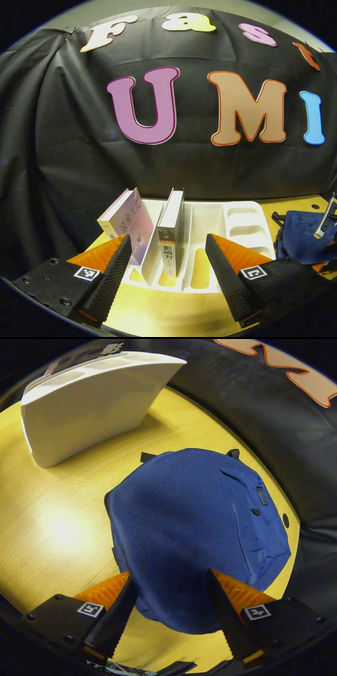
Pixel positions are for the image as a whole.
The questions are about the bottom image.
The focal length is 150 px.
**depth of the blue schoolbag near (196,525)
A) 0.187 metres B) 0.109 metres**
A

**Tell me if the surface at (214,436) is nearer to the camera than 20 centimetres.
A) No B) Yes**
A

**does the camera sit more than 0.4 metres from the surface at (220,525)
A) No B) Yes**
A

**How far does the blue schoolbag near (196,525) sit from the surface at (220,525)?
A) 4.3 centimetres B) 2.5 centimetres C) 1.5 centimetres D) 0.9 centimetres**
A

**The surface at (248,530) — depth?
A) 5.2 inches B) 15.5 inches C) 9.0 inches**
C

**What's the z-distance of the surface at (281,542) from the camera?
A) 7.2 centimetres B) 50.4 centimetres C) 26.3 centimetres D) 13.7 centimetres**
C

